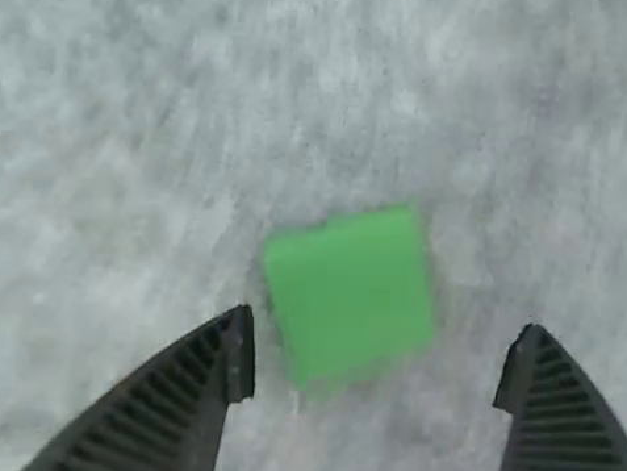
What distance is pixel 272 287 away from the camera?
138mm

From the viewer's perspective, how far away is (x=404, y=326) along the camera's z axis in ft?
0.48

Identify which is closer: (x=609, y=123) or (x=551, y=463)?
(x=551, y=463)

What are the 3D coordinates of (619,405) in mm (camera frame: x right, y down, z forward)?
(89, 50, 176)

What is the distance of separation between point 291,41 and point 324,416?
0.310 ft

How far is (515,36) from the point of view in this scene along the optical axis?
5.88 inches

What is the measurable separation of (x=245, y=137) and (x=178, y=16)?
3.0 cm

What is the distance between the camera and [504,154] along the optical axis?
0.15 metres

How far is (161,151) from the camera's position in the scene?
13.5 cm

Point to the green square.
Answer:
(350,292)

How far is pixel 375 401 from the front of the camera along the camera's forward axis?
15.8 centimetres

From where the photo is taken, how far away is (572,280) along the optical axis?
16.5 centimetres

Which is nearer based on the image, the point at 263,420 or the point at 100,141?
the point at 100,141

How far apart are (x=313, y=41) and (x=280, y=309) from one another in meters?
0.06

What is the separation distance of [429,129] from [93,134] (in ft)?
0.26

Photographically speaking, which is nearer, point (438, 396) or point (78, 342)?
point (78, 342)

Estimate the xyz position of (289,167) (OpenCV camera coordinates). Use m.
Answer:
(-0.006, -0.016, 0.142)

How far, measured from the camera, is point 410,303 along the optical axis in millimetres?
147
